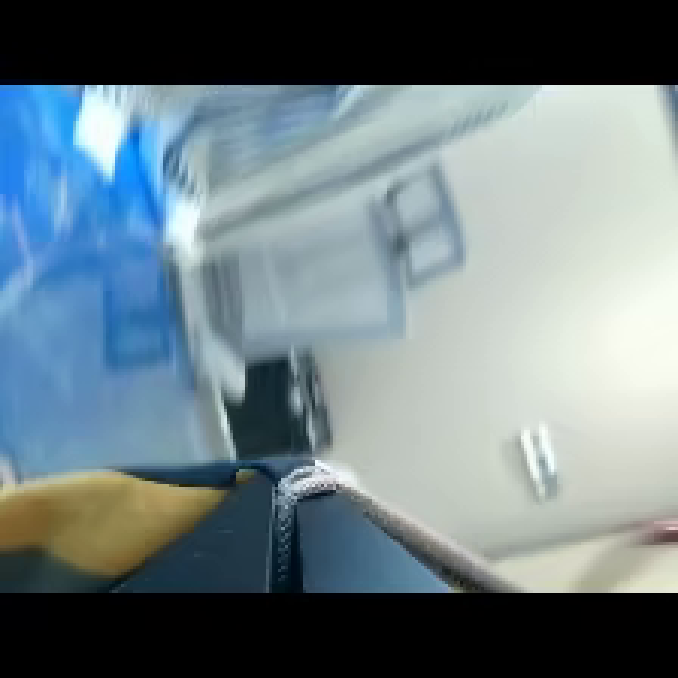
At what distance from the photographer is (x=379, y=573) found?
0.097 metres

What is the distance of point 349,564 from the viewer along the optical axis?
0.101 metres

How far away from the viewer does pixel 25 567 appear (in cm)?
11.1

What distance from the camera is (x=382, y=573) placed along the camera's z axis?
9.7 centimetres
